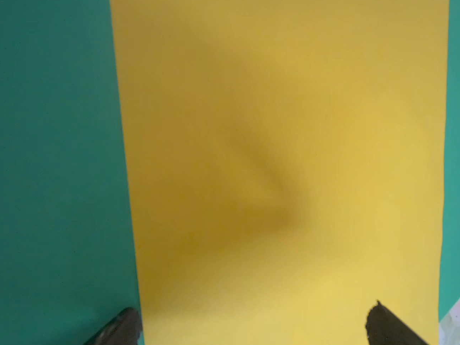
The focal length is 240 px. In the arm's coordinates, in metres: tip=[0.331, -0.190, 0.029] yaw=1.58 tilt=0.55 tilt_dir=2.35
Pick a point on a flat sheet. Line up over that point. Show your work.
Flat sheet: at (277, 91)
Spot straight below the gripper: (239, 294)
Gap right in the image ≈ 0.020 m
Gap up in the image ≈ 0.091 m
Image right, in the arm's axes = (cos(yaw), sin(yaw)) = (cos(1.58), sin(1.58)) = (-0.009, 1.000)
Image up, in the arm's axes = (-sin(yaw), cos(yaw)) = (-1.000, -0.009)
Move = gap right · image right + gap up · image up = 0.020 · (-0.009, 1.000) + 0.091 · (-1.000, -0.009) = (-0.091, 0.019) m
Goal = tip + move = (0.331, -0.190) + (-0.091, 0.019) = (0.240, -0.171) m
Distance to move = √((-0.091)² + 0.019²) = 0.093 m
Lined up before the move (within 0.02 m)? 0.093 ≥ 0.02, so no
